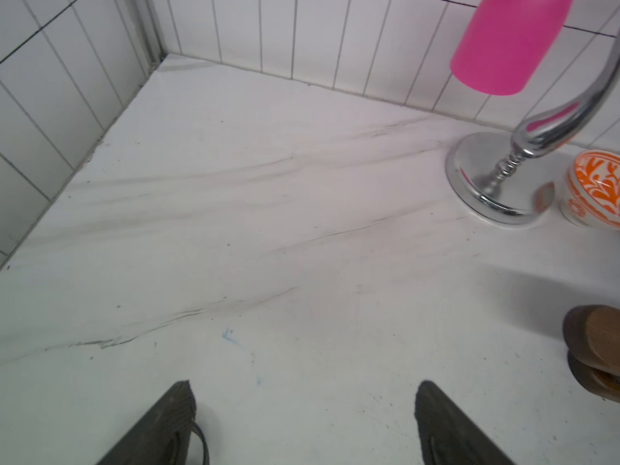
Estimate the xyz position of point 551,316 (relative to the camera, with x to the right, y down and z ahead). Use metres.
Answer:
(0.278, 0.091, 0.331)

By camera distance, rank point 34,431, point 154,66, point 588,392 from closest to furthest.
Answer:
point 34,431 < point 588,392 < point 154,66

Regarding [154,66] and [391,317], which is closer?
[391,317]

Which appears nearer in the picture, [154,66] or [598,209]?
[598,209]

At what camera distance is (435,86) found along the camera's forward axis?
0.484m

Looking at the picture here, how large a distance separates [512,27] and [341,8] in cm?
25.2

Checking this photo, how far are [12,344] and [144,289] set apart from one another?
115 mm

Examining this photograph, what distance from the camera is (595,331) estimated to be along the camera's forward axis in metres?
0.235

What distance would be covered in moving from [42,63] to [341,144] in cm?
40.3

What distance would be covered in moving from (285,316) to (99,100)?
0.445 m

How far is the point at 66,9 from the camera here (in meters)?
0.360

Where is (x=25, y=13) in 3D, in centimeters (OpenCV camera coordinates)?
(-33.4, -24.0, 31.4)

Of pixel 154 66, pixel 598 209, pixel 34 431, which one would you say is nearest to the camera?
pixel 34 431

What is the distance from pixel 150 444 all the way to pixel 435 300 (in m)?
0.312

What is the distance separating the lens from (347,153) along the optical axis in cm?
41.0

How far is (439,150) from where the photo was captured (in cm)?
43.6

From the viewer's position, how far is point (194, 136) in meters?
0.386

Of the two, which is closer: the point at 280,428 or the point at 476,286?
the point at 280,428

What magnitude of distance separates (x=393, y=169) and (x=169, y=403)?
0.388 m

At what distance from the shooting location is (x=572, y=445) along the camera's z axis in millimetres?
269

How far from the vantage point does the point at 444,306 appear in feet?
1.046

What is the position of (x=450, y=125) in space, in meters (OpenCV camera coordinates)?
(0.231, -0.165, 0.470)

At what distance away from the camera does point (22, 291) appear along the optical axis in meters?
0.261
